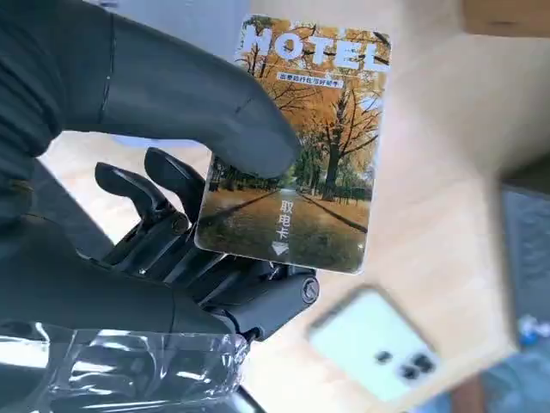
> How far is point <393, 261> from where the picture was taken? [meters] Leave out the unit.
0.347
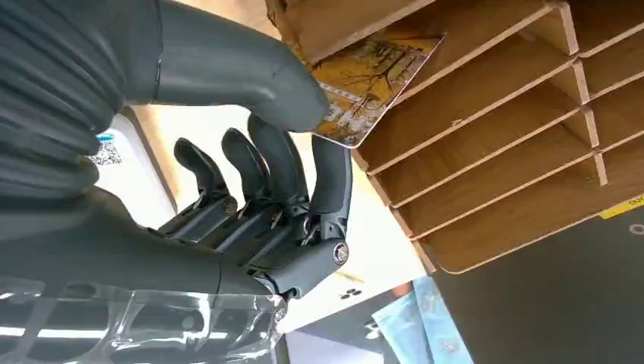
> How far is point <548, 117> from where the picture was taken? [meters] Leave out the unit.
0.161
